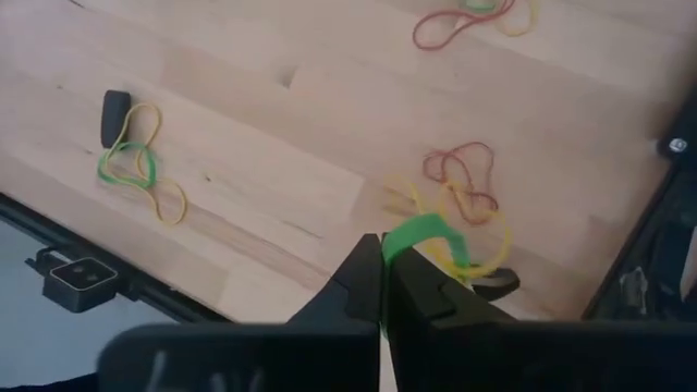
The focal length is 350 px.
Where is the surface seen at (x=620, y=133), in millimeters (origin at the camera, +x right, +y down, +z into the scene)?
(208, -47, 266)

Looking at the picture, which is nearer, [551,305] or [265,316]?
[551,305]

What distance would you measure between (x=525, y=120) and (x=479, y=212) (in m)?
0.082

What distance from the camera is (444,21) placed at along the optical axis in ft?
0.939

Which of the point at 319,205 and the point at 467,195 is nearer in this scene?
the point at 467,195

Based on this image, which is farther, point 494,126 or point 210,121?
point 210,121

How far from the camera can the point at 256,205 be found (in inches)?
13.36

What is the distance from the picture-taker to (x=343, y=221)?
322mm

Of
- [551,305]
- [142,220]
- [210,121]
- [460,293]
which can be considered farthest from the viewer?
[142,220]

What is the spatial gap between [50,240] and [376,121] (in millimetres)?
388

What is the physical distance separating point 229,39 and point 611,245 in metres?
0.371

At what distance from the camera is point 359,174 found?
1.030 ft

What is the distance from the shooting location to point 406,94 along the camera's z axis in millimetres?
299

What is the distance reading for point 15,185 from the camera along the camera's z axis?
403 millimetres

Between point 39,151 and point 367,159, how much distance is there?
370 mm

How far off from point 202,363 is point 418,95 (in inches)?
11.42

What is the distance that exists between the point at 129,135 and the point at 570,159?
41.1cm

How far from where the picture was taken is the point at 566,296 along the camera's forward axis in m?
0.285

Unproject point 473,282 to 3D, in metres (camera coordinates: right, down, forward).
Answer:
(0.103, 0.071, 0.287)

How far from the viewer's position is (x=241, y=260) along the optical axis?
349 millimetres

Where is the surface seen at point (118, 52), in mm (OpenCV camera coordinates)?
(-232, -145, 357)

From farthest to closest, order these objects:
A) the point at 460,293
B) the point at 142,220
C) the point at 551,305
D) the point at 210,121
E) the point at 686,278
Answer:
the point at 142,220, the point at 210,121, the point at 551,305, the point at 686,278, the point at 460,293

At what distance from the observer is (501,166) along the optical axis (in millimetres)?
287
